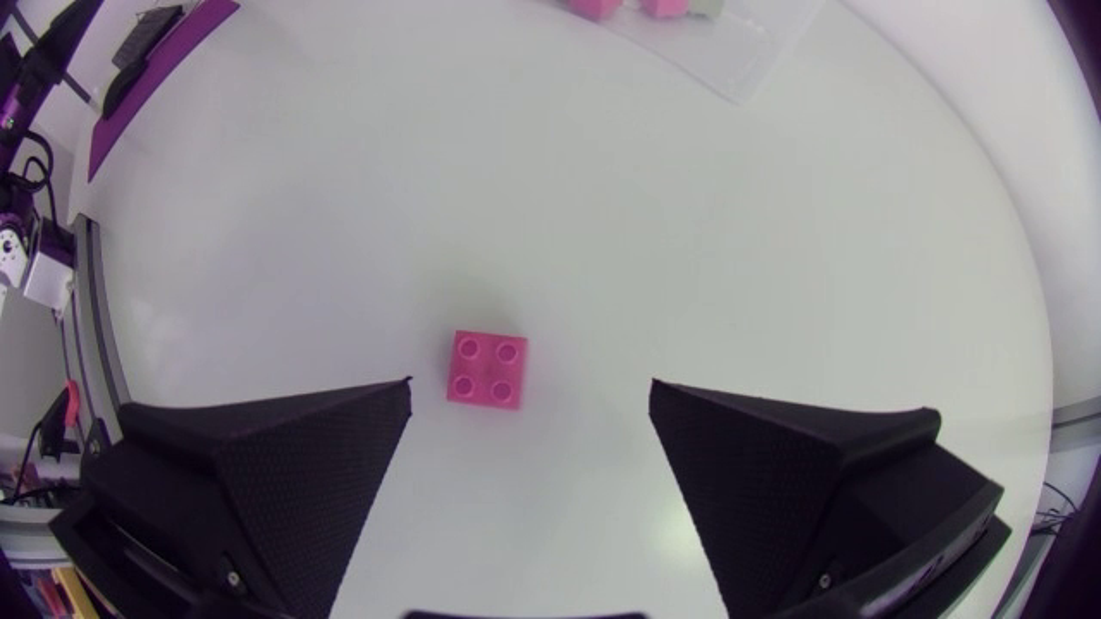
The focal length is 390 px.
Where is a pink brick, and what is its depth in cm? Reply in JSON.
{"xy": [487, 355], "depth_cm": 16.5}
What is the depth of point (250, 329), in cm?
18.8
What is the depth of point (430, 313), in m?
0.19
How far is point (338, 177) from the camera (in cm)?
21.5
